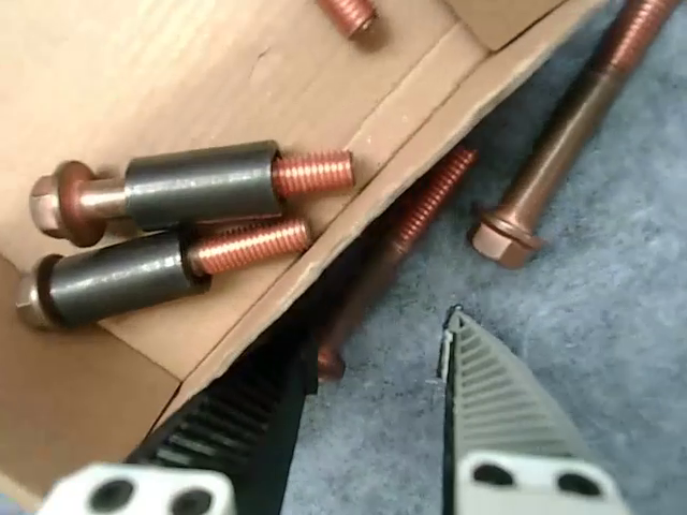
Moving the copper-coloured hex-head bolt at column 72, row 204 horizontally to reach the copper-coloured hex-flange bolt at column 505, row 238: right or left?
right
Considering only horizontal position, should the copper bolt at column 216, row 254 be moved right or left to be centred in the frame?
right
